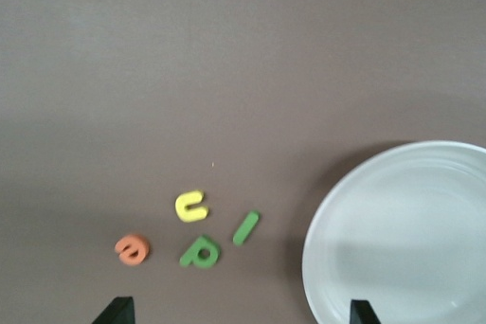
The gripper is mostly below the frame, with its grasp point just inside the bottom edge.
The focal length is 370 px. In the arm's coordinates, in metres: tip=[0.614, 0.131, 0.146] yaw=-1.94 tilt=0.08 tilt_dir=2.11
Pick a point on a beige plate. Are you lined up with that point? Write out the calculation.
Beige plate: at (433, 244)
Going straight down, the gripper lands at: (263, 214)
Error right in the picture ~ 0.141 m
Error up in the picture ~ -0.026 m
Picture right, in the arm's axes = (cos(yaw), sin(yaw)) = (cos(-1.94), sin(-1.94)) = (-0.361, -0.933)
Picture up, in the arm's axes = (-sin(yaw), cos(yaw)) = (0.933, -0.361)
Move = error right * picture right + error up * picture up = 0.141 * (-0.361, -0.933) + (-0.026) * (0.933, -0.361) = (-0.075, -0.122) m
Target = tip + move = (0.614, 0.131) + (-0.075, -0.122) = (0.539, 0.009) m
Distance to move = sqrt((-0.075)**2 + (-0.122)**2) = 0.143 m
Lined up (within 0.02 m)? 0.143 >= 0.02, so no
